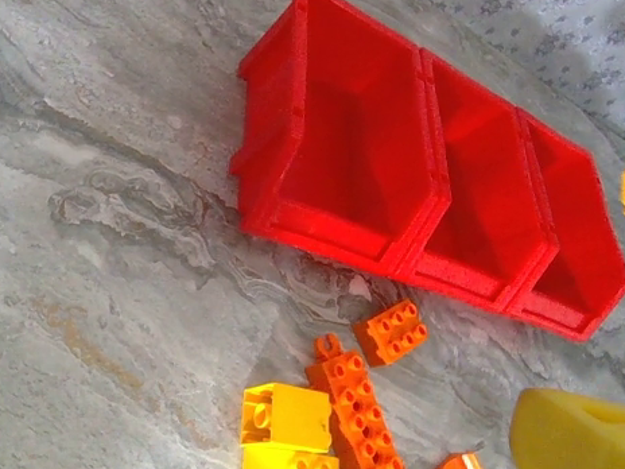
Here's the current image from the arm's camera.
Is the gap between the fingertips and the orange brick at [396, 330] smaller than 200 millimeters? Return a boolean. false
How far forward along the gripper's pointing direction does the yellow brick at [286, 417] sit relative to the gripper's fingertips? Roughly 142 millimeters ahead of the tips.
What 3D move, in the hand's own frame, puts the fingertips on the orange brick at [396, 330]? Measured from the fingertips in the gripper's own frame, the orange brick at [396, 330] lies 108 millimeters to the right, 155 millimeters down and 232 millimeters forward.
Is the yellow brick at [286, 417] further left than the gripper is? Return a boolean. false
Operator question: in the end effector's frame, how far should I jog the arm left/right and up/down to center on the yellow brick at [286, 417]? It's 24 millimeters to the right and 144 millimeters down in the gripper's frame.
